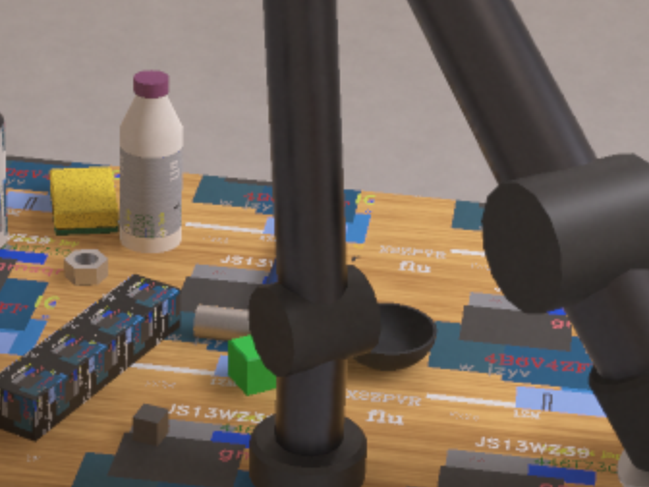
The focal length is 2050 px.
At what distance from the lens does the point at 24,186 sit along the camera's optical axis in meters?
1.896

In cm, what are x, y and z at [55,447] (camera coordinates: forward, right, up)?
(153.4, -20.0, -15.1)

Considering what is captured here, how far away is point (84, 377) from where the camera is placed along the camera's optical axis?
1574 millimetres

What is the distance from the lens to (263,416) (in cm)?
158.0

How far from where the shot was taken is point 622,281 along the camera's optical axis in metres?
0.973

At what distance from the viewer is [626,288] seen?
0.974 metres

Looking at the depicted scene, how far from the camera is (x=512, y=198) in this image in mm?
969

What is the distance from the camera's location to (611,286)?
3.188 feet

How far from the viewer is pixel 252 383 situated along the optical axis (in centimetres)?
159.8
